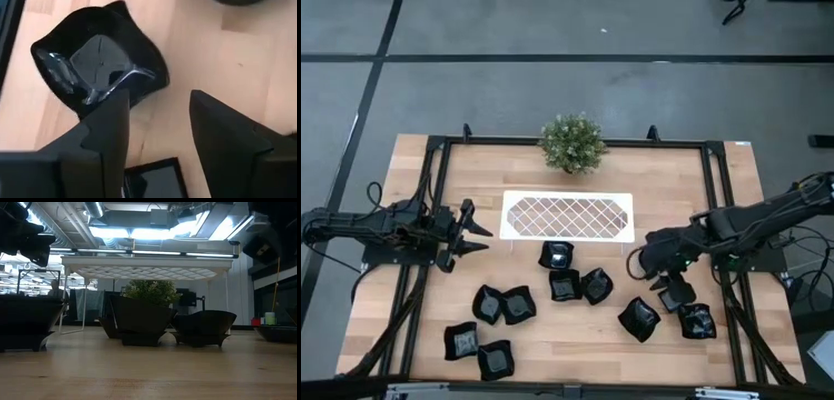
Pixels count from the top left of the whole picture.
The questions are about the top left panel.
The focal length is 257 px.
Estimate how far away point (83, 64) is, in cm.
21.9
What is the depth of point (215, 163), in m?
0.080
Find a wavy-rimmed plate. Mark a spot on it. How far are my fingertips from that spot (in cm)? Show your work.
Where the fingertips would meet: at (160, 107), depth ≈ 10.9 cm
Wavy-rimmed plate: at (100, 68), depth ≈ 21.5 cm
Forward = object depth − fingertip depth = 21.5 − 10.9 = 10.6 cm
Right of the fingertips ≈ -4.0 cm
Down from the fingertips ≈ -1.4 cm
Straight-line distance = √(forward² + right² + down²) = √(10.6² + (-4.0)² + (-1.4)²) = 11.4 cm
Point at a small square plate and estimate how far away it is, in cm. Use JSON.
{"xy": [152, 186], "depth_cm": 22.5}
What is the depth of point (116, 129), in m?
0.074
